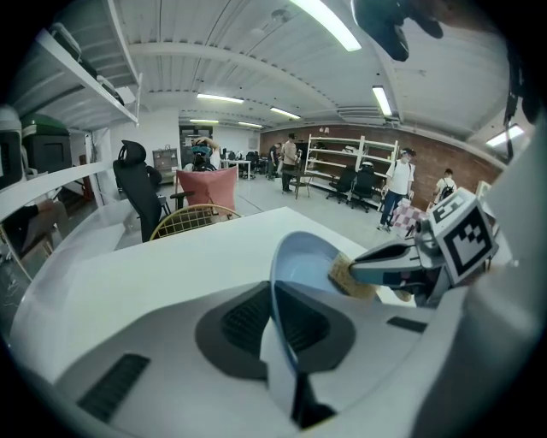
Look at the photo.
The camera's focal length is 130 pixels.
- Which is nearer to us in this shot, the sponge at pixel (346, 276) or the surface at (385, 238)?
(A) the sponge at pixel (346, 276)
(B) the surface at (385, 238)
- (A) the sponge at pixel (346, 276)
- Distance of the surface at (261, 165) from the lens?
(A) 5.8m
(B) 8.3m
(C) 11.8m
- (A) 5.8m
- Give me the range from the camera to the surface at (314, 212).
(A) 2.6m
(B) 5.3m
- (A) 2.6m
- Report the depth value at the surface at (260, 239).
(A) 0.4m
(B) 0.6m
- (A) 0.4m
- Say the depth of the surface at (320, 115).
(A) 7.1m
(B) 3.8m
- (B) 3.8m
- How much is the distance from the surface at (375, 204) to the surface at (314, 212)?
(A) 4.7m
(B) 0.6m
(C) 2.3m
(D) 1.1m
- (C) 2.3m
